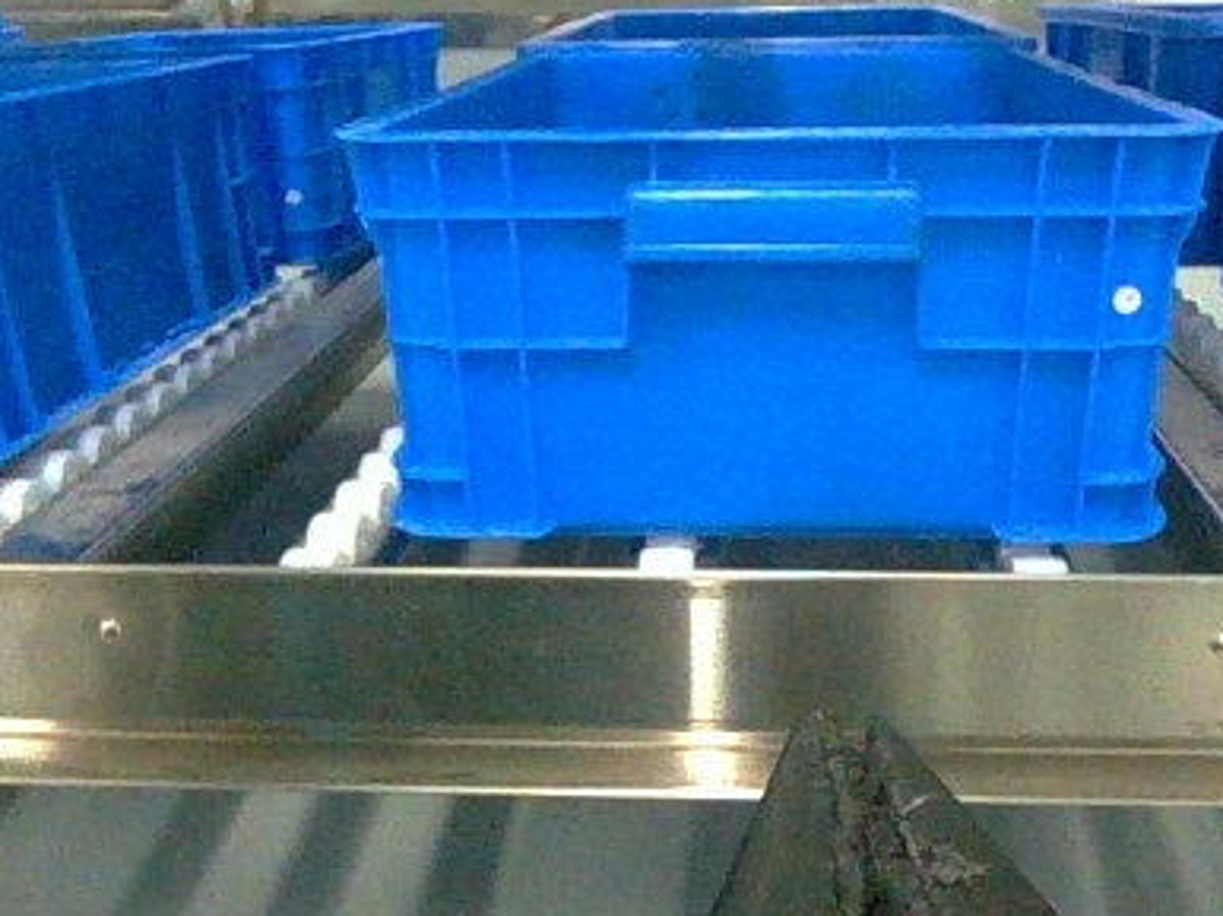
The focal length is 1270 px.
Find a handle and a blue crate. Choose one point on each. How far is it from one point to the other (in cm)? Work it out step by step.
Handle: at (679, 223), depth ≈ 45.1 cm
Blue crate: at (701, 283), depth ≈ 47.4 cm
Gap across the image ≈ 1.9 cm
Depth gap = 47.4 − 45.1 = 2.3 cm
Distance = √(gap across the image² + depth gap²) = √(1.9² + 2.3²) = 3.0 cm
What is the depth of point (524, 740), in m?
0.49
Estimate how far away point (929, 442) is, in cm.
50.0
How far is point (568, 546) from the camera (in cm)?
53.7
